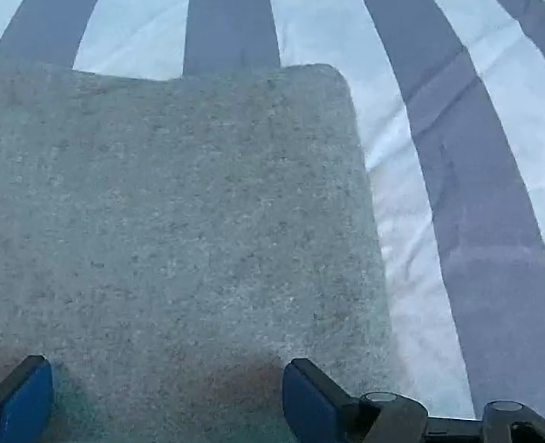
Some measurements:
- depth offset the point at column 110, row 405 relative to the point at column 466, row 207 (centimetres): -9.0
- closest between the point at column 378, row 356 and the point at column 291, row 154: point at column 378, row 356
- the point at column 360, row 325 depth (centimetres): 15.8
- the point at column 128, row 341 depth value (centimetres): 14.5
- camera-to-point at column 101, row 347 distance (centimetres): 14.3
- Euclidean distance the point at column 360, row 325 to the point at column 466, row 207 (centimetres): 9.3
